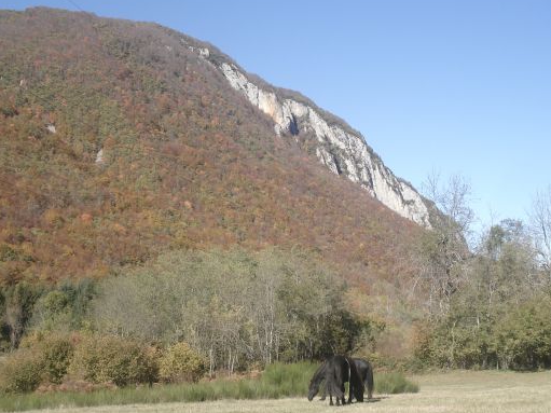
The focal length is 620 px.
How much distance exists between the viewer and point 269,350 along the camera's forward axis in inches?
1892

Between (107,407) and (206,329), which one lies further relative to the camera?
(206,329)

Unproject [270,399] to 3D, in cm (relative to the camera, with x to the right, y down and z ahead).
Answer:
(-21, 757, 2440)

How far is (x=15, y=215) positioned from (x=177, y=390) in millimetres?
61518

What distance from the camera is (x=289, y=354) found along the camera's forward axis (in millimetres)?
49383

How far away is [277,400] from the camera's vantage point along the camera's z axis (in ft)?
75.5

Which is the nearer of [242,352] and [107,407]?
[107,407]

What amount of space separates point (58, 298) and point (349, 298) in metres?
34.8

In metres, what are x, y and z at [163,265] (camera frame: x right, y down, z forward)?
(-10.94, 5.80, 60.86)

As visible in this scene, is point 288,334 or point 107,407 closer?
point 107,407

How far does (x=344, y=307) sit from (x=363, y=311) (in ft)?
27.7

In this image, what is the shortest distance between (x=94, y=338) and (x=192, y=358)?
5.38 meters

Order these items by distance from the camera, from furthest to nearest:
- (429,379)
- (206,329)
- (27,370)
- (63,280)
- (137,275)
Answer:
(63,280) > (137,275) > (206,329) > (429,379) > (27,370)

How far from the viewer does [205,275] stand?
2068 inches

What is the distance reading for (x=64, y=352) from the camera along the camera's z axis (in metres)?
32.3

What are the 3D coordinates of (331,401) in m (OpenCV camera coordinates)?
(1.66, 5.78, 18.38)

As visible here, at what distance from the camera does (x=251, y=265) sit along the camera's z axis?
54313 millimetres

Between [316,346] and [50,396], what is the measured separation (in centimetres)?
3149

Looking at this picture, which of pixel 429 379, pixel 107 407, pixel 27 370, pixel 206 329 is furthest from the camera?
pixel 206 329

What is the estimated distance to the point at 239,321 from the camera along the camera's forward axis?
1859 inches

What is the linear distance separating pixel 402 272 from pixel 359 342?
696 cm

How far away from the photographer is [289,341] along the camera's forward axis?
163 ft

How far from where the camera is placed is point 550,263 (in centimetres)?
4723
